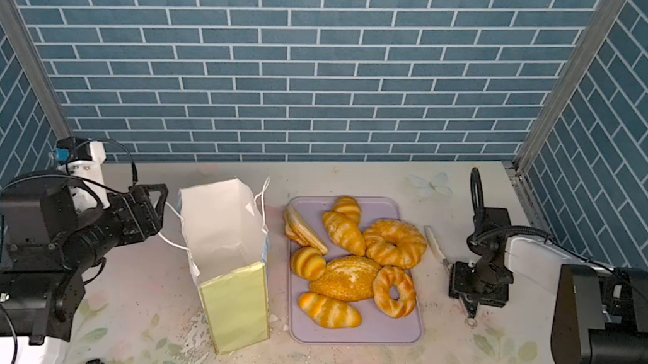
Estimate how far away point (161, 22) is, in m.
0.982
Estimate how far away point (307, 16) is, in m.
0.966
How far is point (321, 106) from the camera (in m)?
1.152
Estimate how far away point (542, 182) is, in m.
1.213
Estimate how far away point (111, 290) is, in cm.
101.8
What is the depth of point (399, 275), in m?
0.975
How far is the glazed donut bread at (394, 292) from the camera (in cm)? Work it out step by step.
Edges: (382, 268), (406, 315)
True span ≈ 10.6 cm
Apparent span = √((406 - 382)² + (315 - 268)²) = 53 px
Focal length ≈ 460 px
Depth = focal length · true span / apparent span = 460 · 10.6 / 53 = 92.0 cm
